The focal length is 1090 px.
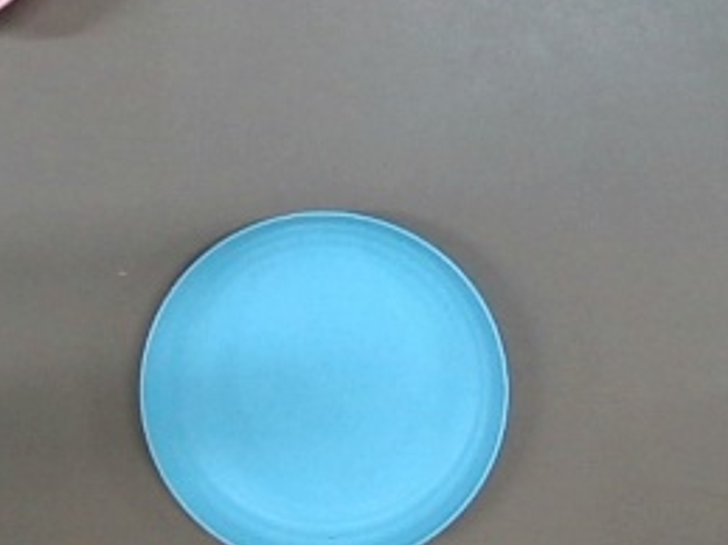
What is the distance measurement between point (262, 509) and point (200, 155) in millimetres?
201

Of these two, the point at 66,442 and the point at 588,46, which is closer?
the point at 588,46

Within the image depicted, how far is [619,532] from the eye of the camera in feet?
2.061

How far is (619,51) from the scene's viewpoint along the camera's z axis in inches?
23.12

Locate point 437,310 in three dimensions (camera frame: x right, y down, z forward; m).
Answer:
(0.041, 0.020, 0.607)

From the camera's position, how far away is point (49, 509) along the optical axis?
63.1 centimetres

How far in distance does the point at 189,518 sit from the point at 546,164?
28.3 centimetres

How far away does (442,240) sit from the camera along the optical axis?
1.985 ft

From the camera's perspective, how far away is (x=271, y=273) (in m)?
0.606

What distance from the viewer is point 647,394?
24.25 inches

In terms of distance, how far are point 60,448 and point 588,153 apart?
339mm

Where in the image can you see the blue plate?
(321,391)

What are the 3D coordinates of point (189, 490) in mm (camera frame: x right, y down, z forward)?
(-97, 120, 616)

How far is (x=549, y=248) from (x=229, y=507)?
0.230m

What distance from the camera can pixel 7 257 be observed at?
610 millimetres

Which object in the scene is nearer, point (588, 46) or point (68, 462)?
point (588, 46)

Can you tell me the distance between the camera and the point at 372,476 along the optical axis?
0.621m
